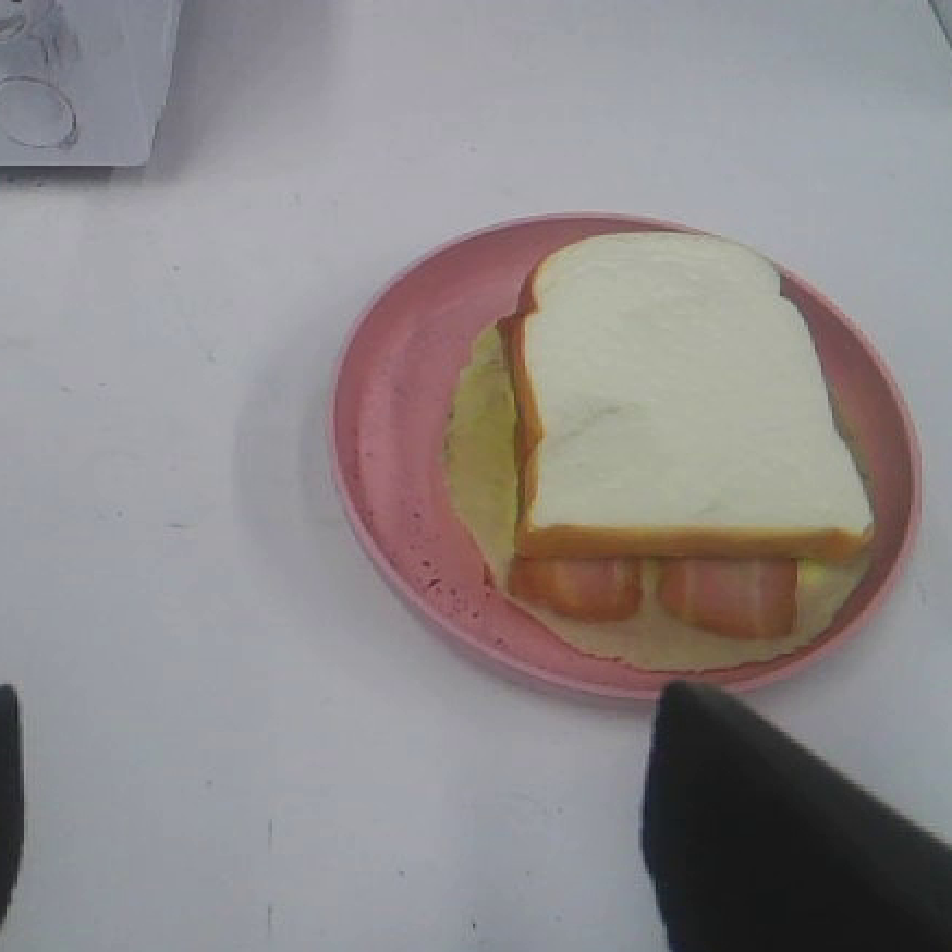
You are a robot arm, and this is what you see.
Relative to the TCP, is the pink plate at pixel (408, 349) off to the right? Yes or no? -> Yes.
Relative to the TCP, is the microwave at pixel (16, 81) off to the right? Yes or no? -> No.
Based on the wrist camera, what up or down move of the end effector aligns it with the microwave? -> 65 mm up.
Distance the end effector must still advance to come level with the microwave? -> 383 mm.
